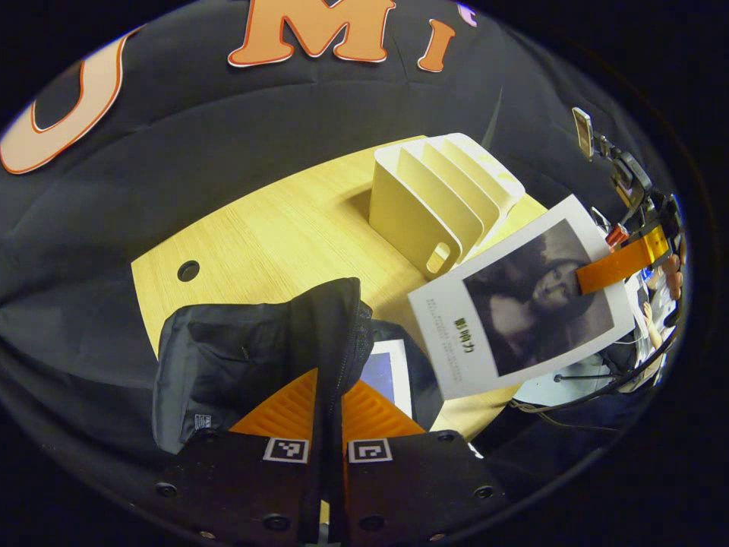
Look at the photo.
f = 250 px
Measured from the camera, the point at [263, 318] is 35 cm away.
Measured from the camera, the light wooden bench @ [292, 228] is 51 cm away.
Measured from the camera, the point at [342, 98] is 43 cm away.
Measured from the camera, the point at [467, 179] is 45 cm away.
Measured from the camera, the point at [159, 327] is 34 cm away.
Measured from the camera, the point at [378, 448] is 6 cm away.
